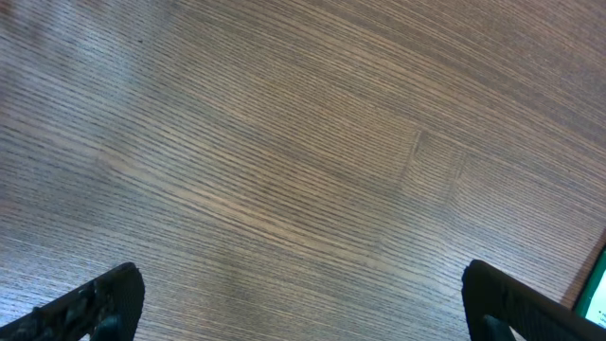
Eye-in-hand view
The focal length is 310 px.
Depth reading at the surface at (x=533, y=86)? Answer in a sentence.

The camera is separated from the surface at (x=533, y=86) by 22.0 centimetres.

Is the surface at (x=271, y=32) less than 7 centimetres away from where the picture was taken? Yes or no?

No.

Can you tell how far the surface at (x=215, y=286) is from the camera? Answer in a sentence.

From the lens, the surface at (x=215, y=286) is about 17.1 centimetres away.

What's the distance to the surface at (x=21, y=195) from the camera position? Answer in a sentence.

Along the camera's viewing axis, the surface at (x=21, y=195) is 15.3 centimetres out.

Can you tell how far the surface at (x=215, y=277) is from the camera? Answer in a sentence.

The estimated depth of the surface at (x=215, y=277) from the camera is 17.1 centimetres.

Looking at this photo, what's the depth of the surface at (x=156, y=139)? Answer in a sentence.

The distance from the camera to the surface at (x=156, y=139) is 16.7 centimetres.

